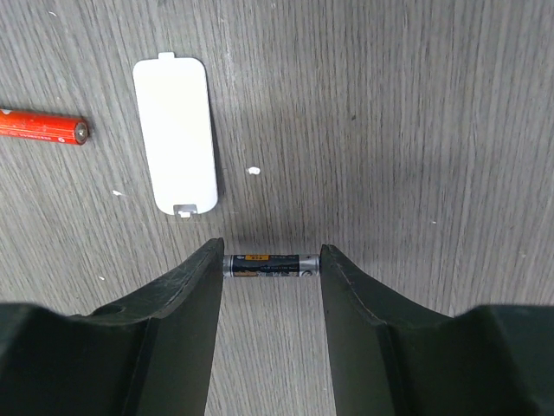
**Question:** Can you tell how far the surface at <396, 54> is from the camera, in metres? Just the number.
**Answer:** 0.12

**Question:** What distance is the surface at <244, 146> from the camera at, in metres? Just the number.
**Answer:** 0.14

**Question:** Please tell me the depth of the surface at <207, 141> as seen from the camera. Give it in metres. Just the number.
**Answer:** 0.13

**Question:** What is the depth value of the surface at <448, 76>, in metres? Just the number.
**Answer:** 0.13

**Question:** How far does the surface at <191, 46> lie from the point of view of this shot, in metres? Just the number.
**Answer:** 0.12

